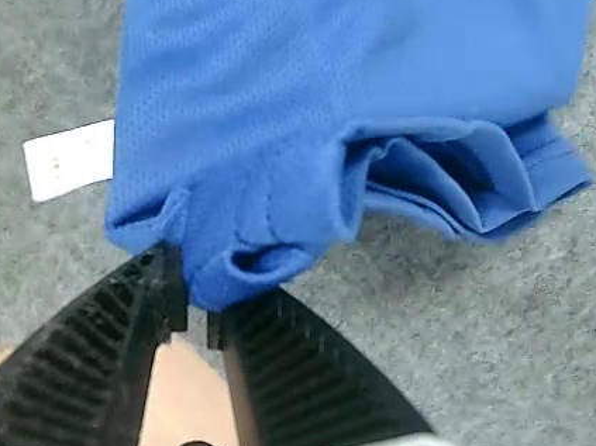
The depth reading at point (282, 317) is 114mm.
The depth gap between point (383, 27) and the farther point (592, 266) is 42mm.
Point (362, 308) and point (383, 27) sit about 93mm from each other.
